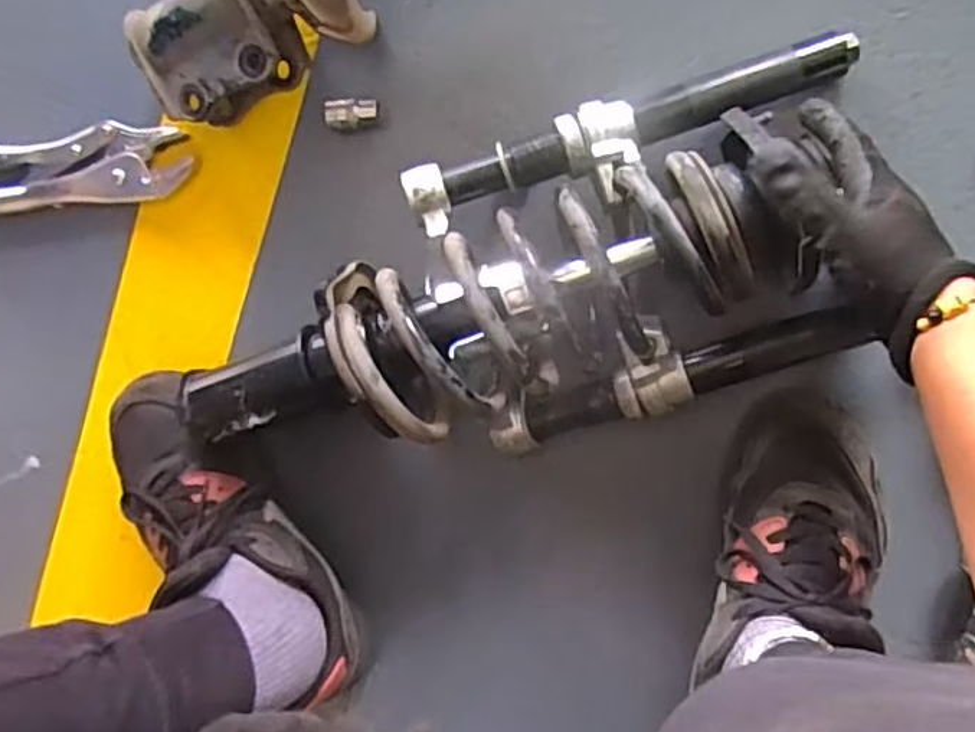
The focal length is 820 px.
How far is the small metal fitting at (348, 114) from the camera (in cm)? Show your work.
Edges: (323, 116), (379, 111)
Actual size ≈ 4.3 cm
Apparent size = √((379 - 323)² + (116 - 111)²) = 56 px
Distance from the camera = focal length × actual size / apparent size = 820 × 4.3 / 56 = 63.0 cm
